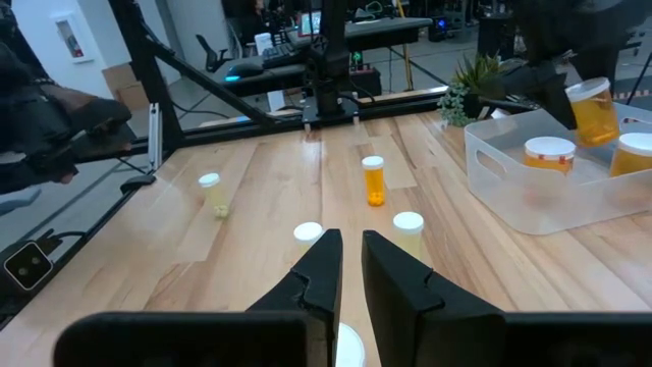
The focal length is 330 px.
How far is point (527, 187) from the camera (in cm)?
31.5
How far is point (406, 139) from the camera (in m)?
0.608
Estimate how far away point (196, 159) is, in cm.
66.9
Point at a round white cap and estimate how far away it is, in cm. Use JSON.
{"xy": [585, 90], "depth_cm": 35.4}
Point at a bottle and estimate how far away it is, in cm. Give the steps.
Pixel: (372, 162)
Edge pixels: (372, 156), (372, 205)
Size in pixels = 205 - 156 = 49 px
True size ≈ 6.5 cm
Distance from the camera = focal length × true size / size in pixels = 330 × 6.5 / 49 = 43.8 cm
